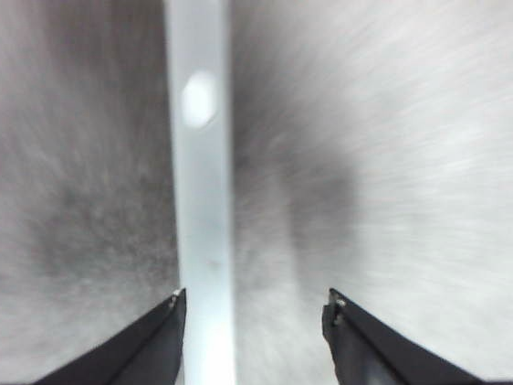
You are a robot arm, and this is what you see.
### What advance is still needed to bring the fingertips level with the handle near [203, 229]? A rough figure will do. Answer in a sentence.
Moving straight along its axis, the tool tip reaches the level of the handle near [203, 229] after 1 in.

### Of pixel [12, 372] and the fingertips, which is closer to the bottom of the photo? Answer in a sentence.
Pixel [12, 372] is nearer the bottom of the photo than the fingertips.

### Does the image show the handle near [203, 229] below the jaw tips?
No.

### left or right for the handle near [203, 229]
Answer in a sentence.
The handle near [203, 229] lies to the gripper's left.

